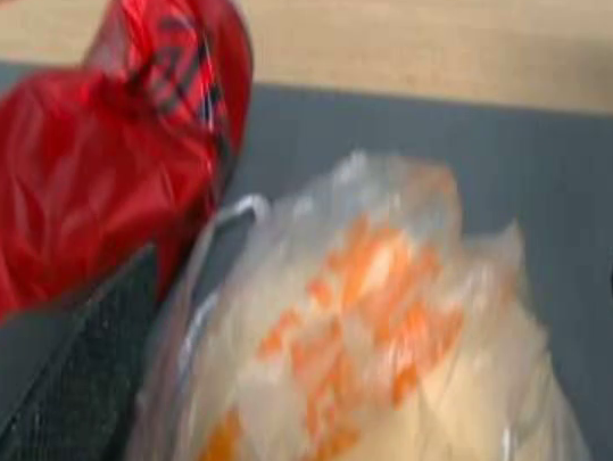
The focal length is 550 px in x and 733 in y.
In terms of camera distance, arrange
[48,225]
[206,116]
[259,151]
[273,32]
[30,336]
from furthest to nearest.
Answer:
1. [273,32]
2. [259,151]
3. [206,116]
4. [48,225]
5. [30,336]

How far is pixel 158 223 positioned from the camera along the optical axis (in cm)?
16.4

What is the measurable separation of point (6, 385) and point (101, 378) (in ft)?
0.061

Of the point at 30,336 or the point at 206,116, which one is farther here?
the point at 206,116

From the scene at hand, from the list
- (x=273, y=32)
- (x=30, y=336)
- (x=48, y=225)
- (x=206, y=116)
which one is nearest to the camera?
(x=30, y=336)

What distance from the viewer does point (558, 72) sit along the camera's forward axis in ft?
0.914

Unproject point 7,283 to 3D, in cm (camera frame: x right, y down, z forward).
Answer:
(-6.8, 0.9, 12.9)

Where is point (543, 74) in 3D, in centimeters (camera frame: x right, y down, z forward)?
(12.1, -6.0, 27.8)

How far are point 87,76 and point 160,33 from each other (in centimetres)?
3.0

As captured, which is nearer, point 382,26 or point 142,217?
point 142,217

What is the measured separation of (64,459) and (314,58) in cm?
23.9

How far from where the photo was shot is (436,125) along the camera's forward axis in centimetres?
24.7

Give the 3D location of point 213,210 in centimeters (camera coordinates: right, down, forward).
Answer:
(-3.1, -0.5, 18.7)

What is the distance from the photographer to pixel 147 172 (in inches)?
6.63

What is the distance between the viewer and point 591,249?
0.190 m

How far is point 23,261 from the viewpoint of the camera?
0.135 metres

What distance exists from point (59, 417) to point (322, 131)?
179 millimetres

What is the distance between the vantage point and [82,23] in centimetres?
33.4

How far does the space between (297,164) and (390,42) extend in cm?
10.8

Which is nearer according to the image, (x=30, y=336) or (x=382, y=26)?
(x=30, y=336)

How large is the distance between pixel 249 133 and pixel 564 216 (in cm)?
13.3

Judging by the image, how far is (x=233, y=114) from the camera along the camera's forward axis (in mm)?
205

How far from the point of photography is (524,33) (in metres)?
0.309
